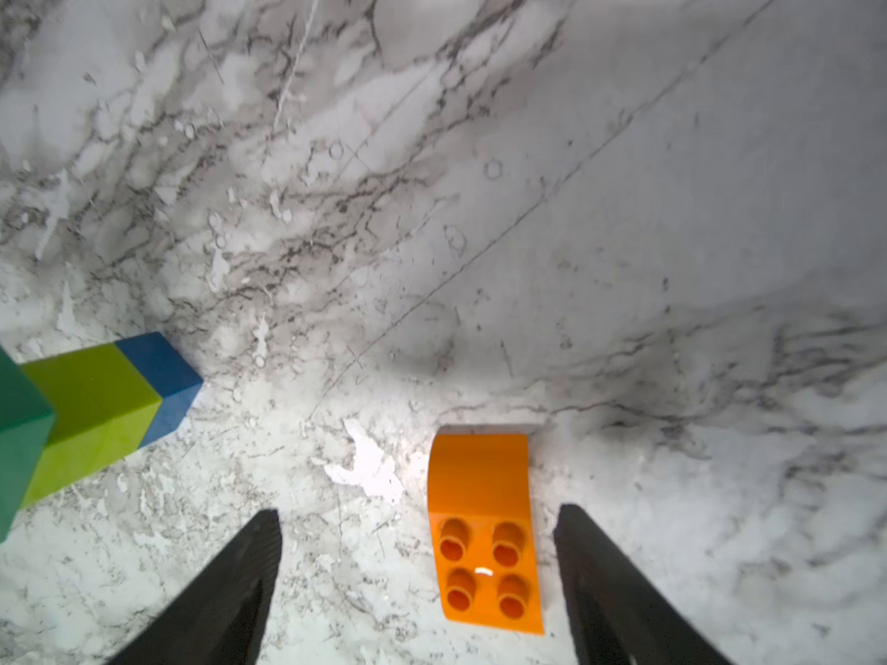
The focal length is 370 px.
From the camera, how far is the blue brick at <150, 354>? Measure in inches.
6.2 in
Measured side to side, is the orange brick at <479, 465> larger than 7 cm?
no
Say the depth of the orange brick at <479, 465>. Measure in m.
0.121 m
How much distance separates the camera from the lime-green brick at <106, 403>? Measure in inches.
5.3 in
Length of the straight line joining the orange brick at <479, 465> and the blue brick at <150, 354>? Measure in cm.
14.2 cm
